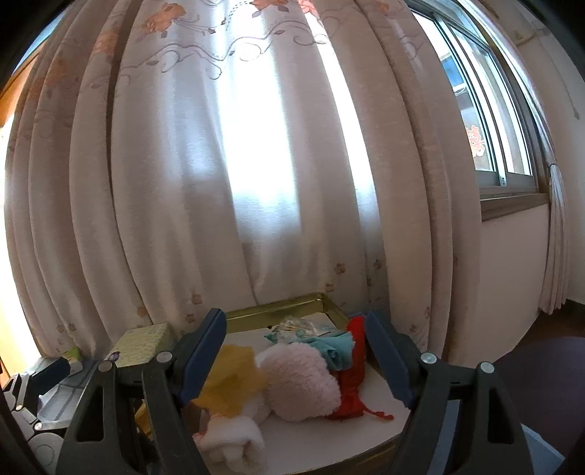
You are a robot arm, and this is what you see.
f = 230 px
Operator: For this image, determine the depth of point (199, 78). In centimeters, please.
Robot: approximately 24.5cm
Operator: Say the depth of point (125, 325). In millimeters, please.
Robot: approximately 294mm
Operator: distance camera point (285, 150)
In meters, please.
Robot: approximately 0.297m
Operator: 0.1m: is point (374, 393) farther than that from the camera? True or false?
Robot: true
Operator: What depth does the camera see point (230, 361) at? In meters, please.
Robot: approximately 0.156m
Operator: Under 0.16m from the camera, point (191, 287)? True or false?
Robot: false
